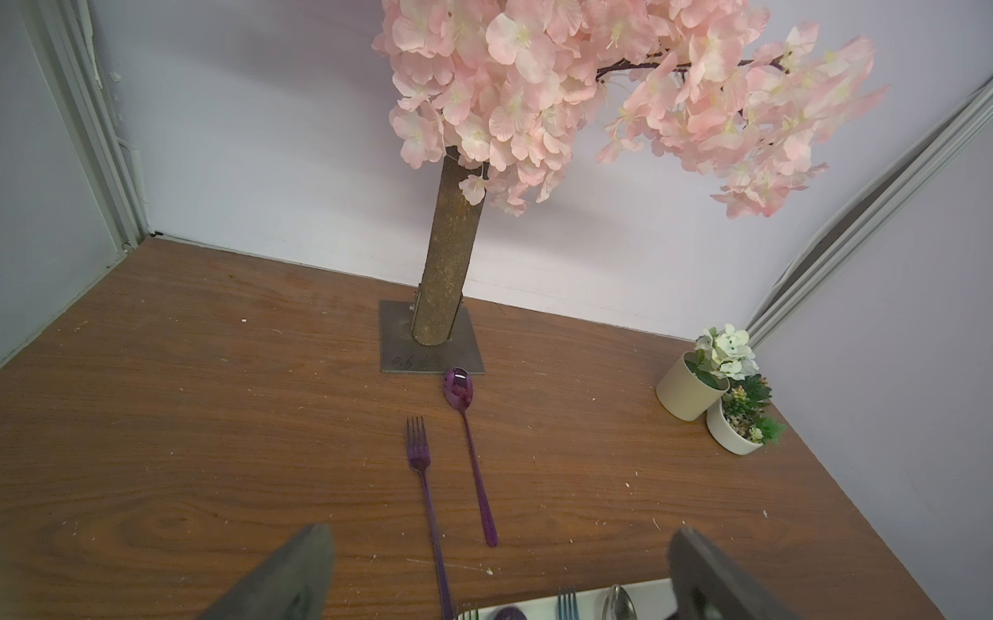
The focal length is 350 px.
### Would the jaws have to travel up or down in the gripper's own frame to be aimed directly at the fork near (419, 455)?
The gripper should go down.

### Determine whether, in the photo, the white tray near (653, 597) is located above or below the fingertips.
In the photo, the white tray near (653, 597) is below the fingertips.

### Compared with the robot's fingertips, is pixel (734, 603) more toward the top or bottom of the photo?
Pixel (734, 603) is closer to the bottom edge than the robot's fingertips.

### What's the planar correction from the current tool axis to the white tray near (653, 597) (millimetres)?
Shift 171 millimetres right and 323 millimetres down.

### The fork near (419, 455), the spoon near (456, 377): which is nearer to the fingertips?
Pretty sure it's the fork.

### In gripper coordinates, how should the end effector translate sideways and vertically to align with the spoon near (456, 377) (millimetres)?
It's 56 millimetres left and 177 millimetres down.

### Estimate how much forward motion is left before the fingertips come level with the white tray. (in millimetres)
158 millimetres ahead.

